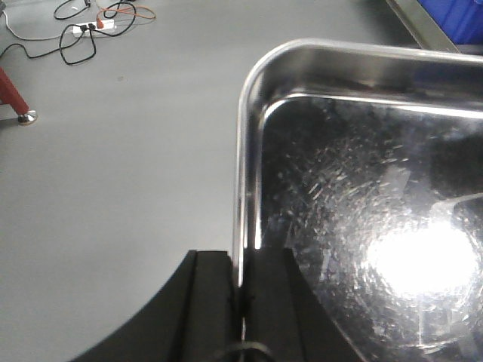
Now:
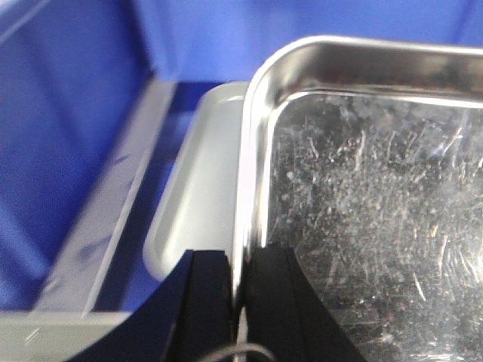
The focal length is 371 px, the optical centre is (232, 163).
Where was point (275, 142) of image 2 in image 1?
[265, 143]
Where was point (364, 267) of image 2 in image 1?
[353, 263]
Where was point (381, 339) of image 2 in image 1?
[373, 332]
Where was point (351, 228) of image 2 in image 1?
[339, 225]
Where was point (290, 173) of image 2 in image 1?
[280, 174]
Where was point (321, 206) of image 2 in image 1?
[311, 205]
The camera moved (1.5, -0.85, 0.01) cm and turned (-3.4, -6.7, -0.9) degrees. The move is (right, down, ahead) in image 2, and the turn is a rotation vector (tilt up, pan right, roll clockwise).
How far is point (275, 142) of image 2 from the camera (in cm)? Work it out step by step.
In image 1: (265, 143)
Lens distortion: small
Corrected for the turn = (265, 143) rotated by (3.4, 6.7, 0.9) degrees = (310, 121)
Parallax in x = 310 − 275 = 35 px
Pixels from centre = 310 − 232 = 78 px
Depth = (focal length × move right − pixels from centre × move ahead) / parallax = (371 × 1.5 − 78 × 0.01) / 35 = (556.5 − 0.78) / 35 = 555.72 / 35 = 15.9 cm
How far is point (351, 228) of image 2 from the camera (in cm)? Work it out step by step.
In image 1: (339, 225)
Lens distortion: small
Corrected for the turn = (339, 225) rotated by (3.4, 6.7, 0.9) degrees = (386, 207)
Parallax in x = 386 − 351 = 35 px
Pixels from centre = 386 − 232 = 154 px
Depth = (focal length × move right − pixels from centre × move ahead) / parallax = (371 × 1.5 − 154 × 0.01) / 35 = (556.5 − 1.54) / 35 = 554.96 / 35 = 15.9 cm
